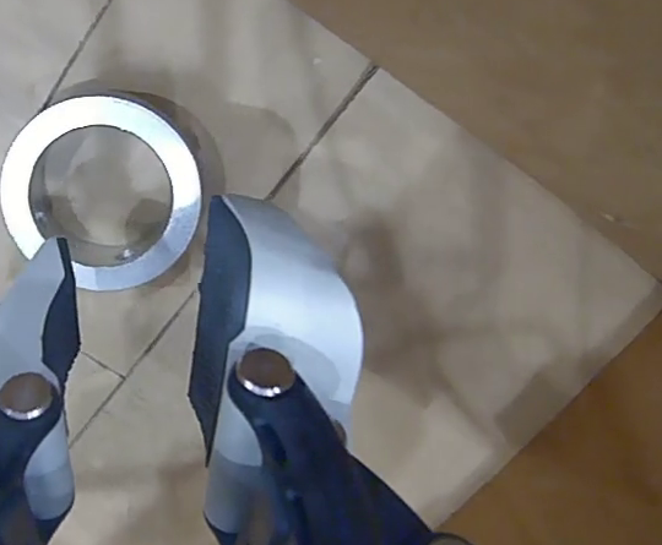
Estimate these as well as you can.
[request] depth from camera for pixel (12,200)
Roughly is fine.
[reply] 13 centimetres.
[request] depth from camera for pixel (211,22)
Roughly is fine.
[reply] 14 centimetres.
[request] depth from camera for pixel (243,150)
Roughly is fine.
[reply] 16 centimetres.
